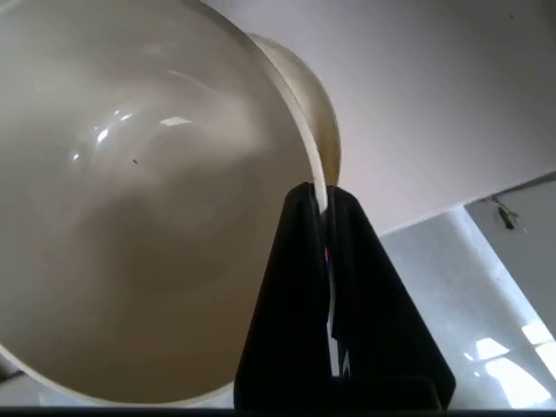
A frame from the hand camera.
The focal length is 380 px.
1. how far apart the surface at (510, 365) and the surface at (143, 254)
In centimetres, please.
roughly 62.9 cm
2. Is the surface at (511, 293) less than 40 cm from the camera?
no
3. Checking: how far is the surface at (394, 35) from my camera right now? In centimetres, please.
That's 22.9 cm.
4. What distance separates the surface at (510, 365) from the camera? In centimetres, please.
I'd say 58.9 cm.
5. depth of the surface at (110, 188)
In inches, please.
Looks like 7.8 in.
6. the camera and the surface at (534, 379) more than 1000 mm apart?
no
